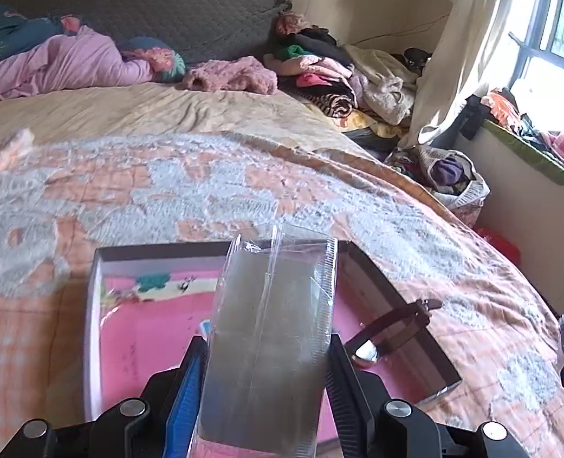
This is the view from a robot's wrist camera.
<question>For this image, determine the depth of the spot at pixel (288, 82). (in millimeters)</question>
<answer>1665</answer>
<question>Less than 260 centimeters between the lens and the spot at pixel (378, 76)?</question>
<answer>Yep.</answer>
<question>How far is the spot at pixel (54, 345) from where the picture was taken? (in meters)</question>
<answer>0.222</answer>
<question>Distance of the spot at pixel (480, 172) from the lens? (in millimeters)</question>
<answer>1711</answer>
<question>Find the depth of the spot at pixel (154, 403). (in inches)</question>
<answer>2.9</answer>
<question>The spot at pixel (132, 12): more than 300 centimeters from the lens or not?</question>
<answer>Nope.</answer>
